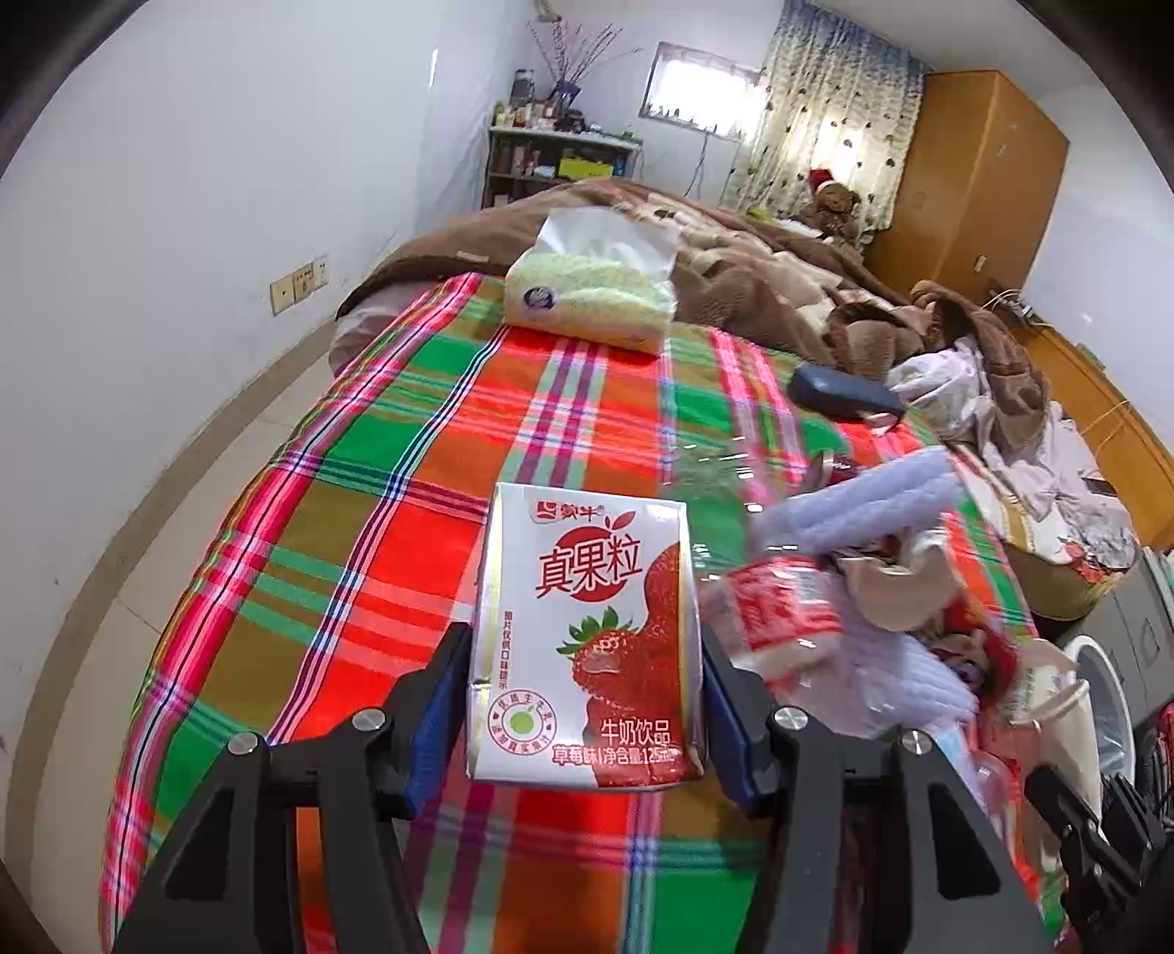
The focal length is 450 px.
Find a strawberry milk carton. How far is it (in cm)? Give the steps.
Position in the image: (585, 674)
Opposite edges: (475, 631), (699, 646)
Apparent size = √((699 − 475)² + (646 − 631)²) = 225 px
True size ≈ 4.8 cm
Distance = focal length × true size ÷ apparent size = 450 × 4.8 ÷ 225 = 9.6 cm
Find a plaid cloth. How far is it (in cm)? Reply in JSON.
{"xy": [332, 581], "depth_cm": 17.0}
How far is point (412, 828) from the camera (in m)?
0.115
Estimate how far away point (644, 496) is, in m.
0.238
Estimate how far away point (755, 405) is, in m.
0.327
